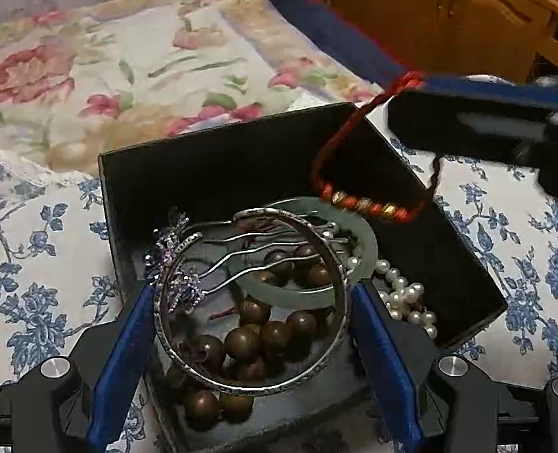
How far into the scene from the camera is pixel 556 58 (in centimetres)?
94.9

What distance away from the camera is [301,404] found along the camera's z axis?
0.531 feet

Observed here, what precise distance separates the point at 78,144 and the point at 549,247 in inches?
26.74

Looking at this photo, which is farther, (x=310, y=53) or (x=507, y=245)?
(x=310, y=53)

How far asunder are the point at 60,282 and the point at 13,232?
1.90 inches

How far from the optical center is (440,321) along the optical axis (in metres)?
0.173

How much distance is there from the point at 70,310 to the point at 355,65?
2.884 ft

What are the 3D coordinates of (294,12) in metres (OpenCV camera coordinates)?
(0.051, -0.618, 1.060)

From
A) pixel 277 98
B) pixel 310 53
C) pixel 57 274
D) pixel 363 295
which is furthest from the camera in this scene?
pixel 310 53

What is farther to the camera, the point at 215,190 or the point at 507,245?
the point at 507,245

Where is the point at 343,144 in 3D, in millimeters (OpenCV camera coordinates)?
(34, -42, 208)

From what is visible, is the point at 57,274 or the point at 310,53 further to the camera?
the point at 310,53

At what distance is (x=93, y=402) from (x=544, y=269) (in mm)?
253

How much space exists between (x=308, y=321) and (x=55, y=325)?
4.67 inches

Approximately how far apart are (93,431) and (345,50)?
3.316 feet

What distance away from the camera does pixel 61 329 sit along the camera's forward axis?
16.8 cm

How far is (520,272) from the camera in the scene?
215mm

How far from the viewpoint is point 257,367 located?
15.7cm

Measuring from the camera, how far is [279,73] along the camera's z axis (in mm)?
827

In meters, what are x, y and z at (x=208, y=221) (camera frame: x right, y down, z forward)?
(-0.037, -0.002, 0.211)

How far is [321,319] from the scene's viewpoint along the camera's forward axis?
17.1cm

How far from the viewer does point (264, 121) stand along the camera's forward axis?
183mm

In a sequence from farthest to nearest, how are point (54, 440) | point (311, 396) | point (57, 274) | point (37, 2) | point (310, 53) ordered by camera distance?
point (37, 2) > point (310, 53) > point (57, 274) > point (311, 396) > point (54, 440)
